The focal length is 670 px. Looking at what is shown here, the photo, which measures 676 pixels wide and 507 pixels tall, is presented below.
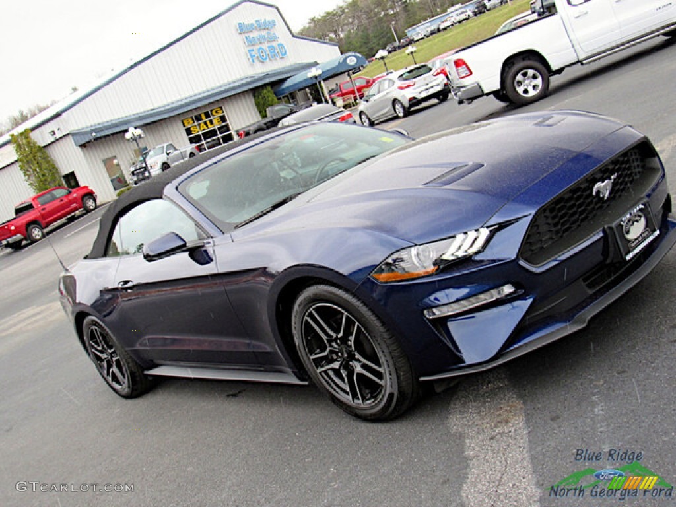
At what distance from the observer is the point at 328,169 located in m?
4.32

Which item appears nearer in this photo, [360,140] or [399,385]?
[399,385]

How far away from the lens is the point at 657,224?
3.25 meters

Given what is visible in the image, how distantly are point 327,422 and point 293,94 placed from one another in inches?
1947

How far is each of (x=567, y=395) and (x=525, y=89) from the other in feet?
36.5

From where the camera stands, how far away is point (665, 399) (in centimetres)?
266

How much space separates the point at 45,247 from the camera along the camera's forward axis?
2467cm

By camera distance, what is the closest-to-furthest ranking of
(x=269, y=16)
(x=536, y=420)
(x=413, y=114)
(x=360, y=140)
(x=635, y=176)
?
(x=536, y=420) < (x=635, y=176) < (x=360, y=140) < (x=413, y=114) < (x=269, y=16)

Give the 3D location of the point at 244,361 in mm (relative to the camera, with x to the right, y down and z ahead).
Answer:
(-543, 628, 3869)

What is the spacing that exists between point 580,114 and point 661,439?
6.94 ft

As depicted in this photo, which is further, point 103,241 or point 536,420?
point 103,241

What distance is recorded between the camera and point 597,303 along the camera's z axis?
9.45ft

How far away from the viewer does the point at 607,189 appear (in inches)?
123

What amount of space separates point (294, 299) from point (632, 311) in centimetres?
175

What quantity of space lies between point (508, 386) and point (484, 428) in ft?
1.17

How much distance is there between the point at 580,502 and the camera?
2.28 meters

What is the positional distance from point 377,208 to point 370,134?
6.31 ft

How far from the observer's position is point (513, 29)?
12.6m

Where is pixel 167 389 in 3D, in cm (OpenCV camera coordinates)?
(-136, 108, 530)

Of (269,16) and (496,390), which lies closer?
(496,390)

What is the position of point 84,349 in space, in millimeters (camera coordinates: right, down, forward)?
(-2147, 815, 5645)

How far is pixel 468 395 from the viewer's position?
3334 millimetres

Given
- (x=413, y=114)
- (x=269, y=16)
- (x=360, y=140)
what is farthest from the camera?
(x=269, y=16)
